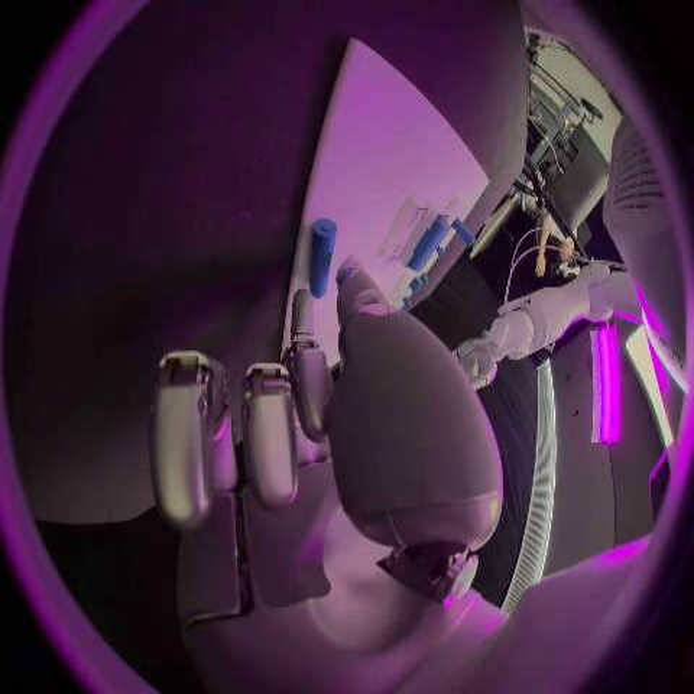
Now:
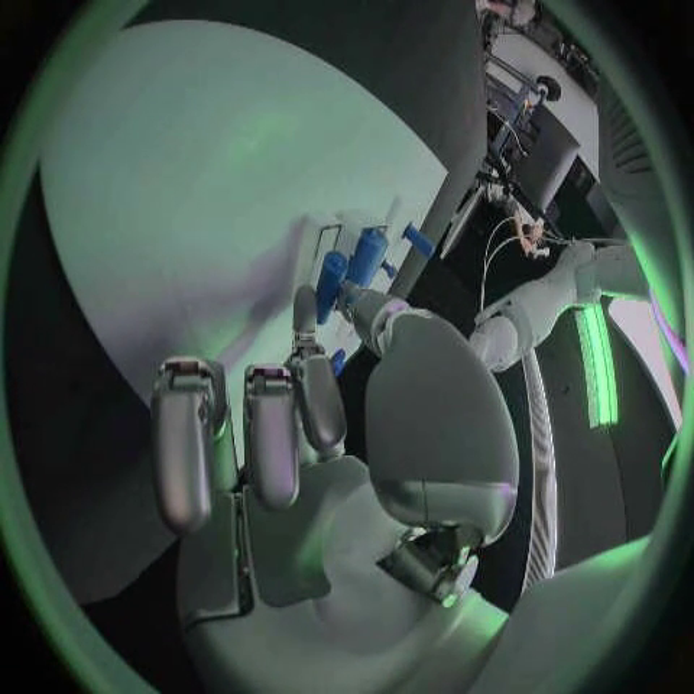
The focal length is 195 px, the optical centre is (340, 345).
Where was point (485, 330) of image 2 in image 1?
[506, 320]
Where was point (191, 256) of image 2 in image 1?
[364, 196]
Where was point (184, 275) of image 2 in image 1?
[356, 205]
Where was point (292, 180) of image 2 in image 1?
[413, 173]
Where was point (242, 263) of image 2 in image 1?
[378, 212]
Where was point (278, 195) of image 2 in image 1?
[405, 180]
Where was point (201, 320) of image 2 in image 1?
[348, 239]
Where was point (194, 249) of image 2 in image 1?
[367, 193]
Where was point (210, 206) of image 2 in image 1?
[382, 173]
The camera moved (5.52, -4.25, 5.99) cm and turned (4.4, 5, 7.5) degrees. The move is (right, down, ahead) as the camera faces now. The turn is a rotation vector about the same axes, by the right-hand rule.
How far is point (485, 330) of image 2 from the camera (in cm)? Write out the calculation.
In image 1: (506, 320)
Lens distortion: too large to triangulate
Depth by eye ≈ 29.9 cm
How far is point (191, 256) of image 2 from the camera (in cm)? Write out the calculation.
In image 1: (364, 196)
Lens distortion: too large to triangulate
Depth by eye ≈ 6.1 cm
